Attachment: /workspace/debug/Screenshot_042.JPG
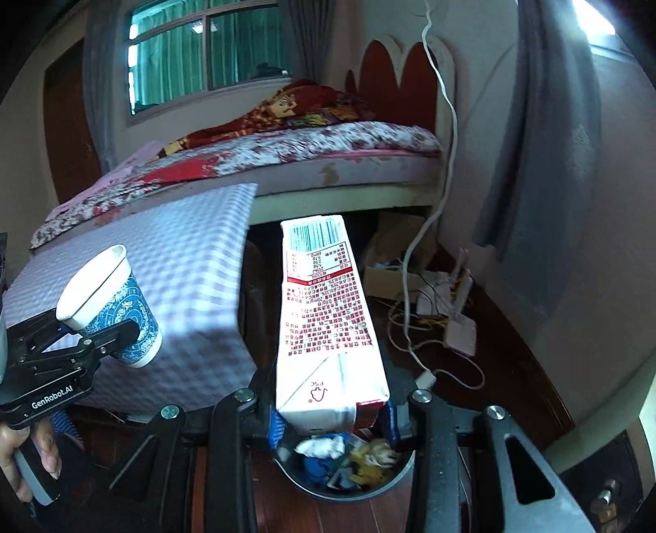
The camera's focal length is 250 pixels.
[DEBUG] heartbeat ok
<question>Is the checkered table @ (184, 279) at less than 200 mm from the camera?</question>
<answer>No.</answer>
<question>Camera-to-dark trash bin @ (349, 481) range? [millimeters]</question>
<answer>345 mm.</answer>
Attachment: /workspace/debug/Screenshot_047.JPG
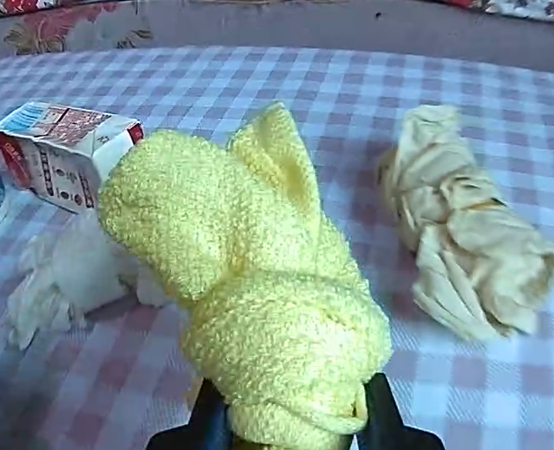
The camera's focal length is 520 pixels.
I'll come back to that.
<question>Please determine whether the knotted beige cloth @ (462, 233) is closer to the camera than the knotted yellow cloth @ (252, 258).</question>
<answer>No.</answer>
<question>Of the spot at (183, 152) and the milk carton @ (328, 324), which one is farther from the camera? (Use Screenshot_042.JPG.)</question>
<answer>The spot at (183, 152).</answer>
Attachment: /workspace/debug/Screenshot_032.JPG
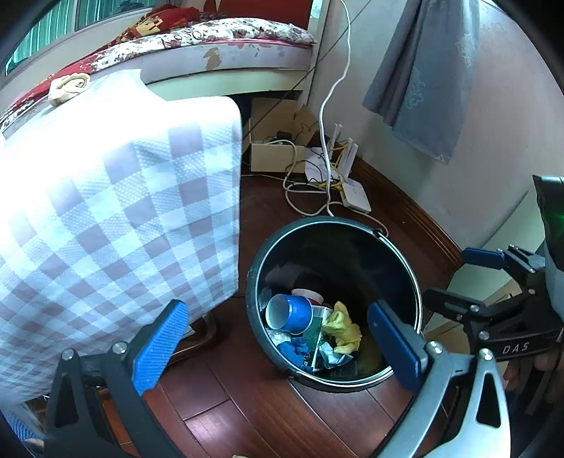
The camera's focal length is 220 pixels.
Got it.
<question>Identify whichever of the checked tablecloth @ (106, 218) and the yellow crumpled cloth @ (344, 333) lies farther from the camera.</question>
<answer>The yellow crumpled cloth.</answer>
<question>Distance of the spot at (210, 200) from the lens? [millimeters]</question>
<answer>114 mm.</answer>
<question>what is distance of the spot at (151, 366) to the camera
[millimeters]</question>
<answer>68 mm.</answer>
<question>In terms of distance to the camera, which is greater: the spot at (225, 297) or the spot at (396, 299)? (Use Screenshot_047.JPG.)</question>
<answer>The spot at (396, 299).</answer>
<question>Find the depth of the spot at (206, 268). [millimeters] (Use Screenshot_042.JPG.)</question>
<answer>322 mm.</answer>
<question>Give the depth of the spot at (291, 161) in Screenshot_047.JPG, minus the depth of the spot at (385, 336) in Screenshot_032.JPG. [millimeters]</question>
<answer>41 mm.</answer>
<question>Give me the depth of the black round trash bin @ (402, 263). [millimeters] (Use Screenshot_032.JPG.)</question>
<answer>278 mm.</answer>
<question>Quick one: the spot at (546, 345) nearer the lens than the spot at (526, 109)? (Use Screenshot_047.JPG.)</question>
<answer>Yes.</answer>
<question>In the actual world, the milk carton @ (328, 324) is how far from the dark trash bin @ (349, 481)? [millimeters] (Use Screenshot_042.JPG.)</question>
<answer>457 mm.</answer>
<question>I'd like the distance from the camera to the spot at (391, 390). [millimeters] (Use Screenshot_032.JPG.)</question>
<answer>359 mm.</answer>
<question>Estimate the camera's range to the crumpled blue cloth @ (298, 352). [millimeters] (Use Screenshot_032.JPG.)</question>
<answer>325 mm.</answer>
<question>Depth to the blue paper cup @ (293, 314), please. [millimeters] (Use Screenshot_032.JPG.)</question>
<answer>362 mm.</answer>
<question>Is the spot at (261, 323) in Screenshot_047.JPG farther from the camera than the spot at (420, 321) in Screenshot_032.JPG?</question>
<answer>No.</answer>
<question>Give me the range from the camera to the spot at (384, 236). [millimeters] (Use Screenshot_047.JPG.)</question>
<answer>249 mm.</answer>
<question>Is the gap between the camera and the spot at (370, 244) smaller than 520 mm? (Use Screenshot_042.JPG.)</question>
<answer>No.</answer>
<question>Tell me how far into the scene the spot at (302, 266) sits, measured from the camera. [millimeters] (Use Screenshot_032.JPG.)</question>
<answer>391 mm.</answer>
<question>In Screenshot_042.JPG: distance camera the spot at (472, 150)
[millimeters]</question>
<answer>710 mm.</answer>
